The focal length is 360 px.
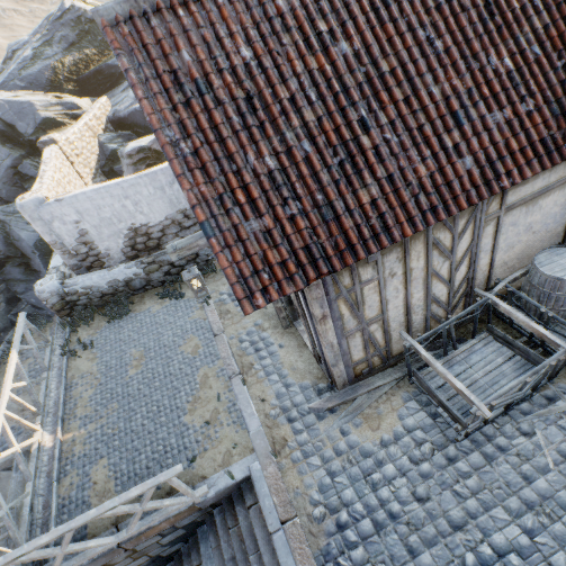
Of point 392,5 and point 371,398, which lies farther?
point 371,398

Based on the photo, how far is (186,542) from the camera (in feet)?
22.2

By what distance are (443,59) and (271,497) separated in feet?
23.5

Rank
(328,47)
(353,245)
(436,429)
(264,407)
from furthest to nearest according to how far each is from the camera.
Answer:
(264,407) → (436,429) → (328,47) → (353,245)

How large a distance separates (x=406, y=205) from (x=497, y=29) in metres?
3.16

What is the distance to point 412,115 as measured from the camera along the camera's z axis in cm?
524

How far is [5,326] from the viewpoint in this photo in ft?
55.3

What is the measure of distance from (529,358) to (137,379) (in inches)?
321

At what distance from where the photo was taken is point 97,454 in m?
7.26

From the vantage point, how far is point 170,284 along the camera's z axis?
35.7 feet

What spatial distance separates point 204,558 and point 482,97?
8883 millimetres

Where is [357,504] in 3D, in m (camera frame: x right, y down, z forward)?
(1.15, 3.42, 5.20)

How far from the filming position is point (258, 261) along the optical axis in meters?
4.76

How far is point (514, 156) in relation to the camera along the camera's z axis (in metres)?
5.22

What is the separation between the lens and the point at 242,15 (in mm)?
5255

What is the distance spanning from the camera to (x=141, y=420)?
24.9 feet

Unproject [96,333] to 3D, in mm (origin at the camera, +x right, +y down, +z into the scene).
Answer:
(-5103, 1441, 10236)

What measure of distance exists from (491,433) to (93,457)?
744 centimetres

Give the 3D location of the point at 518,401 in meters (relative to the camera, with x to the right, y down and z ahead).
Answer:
(3.90, 1.96, 5.54)

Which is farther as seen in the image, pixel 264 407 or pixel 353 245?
pixel 264 407

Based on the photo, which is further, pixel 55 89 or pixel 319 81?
pixel 55 89

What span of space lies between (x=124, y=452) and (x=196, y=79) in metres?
6.67

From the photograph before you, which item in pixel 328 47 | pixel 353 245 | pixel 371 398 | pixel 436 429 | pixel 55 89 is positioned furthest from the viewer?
pixel 55 89
